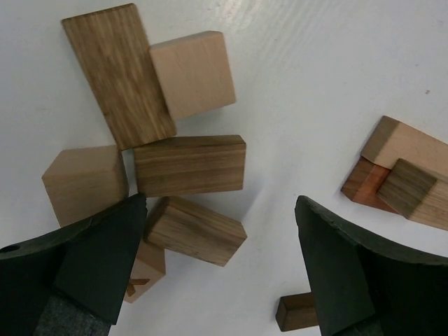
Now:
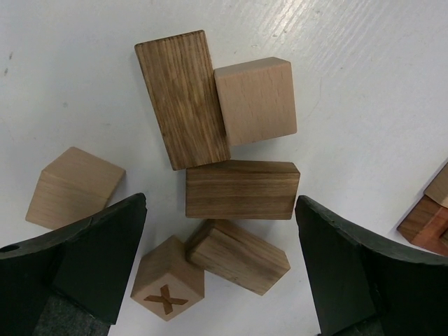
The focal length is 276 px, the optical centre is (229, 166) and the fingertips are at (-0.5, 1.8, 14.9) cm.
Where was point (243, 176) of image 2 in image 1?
[191, 151]
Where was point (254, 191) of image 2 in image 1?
[203, 165]
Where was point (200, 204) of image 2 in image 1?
[151, 183]
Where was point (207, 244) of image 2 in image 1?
[163, 222]
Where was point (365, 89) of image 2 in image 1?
[299, 60]
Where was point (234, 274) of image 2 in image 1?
[194, 249]
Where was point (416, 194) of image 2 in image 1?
[354, 156]
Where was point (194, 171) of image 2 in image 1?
[141, 149]
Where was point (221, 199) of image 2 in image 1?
[172, 175]
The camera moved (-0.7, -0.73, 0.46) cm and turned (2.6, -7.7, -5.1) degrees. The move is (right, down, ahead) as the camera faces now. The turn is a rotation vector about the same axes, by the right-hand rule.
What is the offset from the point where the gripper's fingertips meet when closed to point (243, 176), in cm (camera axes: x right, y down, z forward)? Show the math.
Same point in image 1: (191, 151)
Lens distortion: small
Corrected for the turn = (191, 151) rotated by (-2.6, 7.7, 5.1) degrees = (229, 162)
Disparity in x = 229 − 243 = -14 px
Pixels from centre = 229 − 229 = 0 px
Depth = (focal length × move right − pixels from centre × move ahead) / disparity = (276 × (-0.7) − 0 × 0.46) / (-14) = (-193.2 − 0) / (-14) = -193.2 / (-14) = 13.8 cm
Right of the camera = (x − centre x) × depth / focal length = (243 − 229) × 13.8 / 276 = 0.7 cm
Down from the camera = (y − centre y) × depth / focal length = (176 − 166) × 13.8 / 276 = 0.5 cm
Offset = (right, down, depth) − fingertips = (0.7, 0.5, 13.8) − (-0.5, 1.8, 14.9) = (1.2, -1.3, -1.1) cm
Between the fingers? maybe
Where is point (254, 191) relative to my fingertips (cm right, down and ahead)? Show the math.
Same point in image 1: (203, 165)
Lens distortion: small
Corrected for the turn = (203, 165) rotated by (-2.6, 7.7, 5.1) degrees = (240, 177)
Disparity in x = 240 − 254 = -14 px
Pixels from centre = 240 − 229 = 11 px
Depth = (focal length × move right − pixels from centre × move ahead) / disparity = (276 × (-0.7) − 11 × 0.46) / (-14) = (-193.2 − 5.06) / (-14) = -198.26 / (-14) = 14.2 cm
Right of the camera = (x − centre x) × depth / focal length = (254 − 229) × 14.2 / 276 = 1.3 cm
Down from the camera = (y − centre y) × depth / focal length = (191 − 166) × 14.2 / 276 = 1.3 cm
Offset = (right, down, depth) − fingertips = (1.3, 1.3, 14.2) − (-0.5, 1.8, 14.9) = (1.8, -0.5, -0.7) cm
Between the fingers? yes
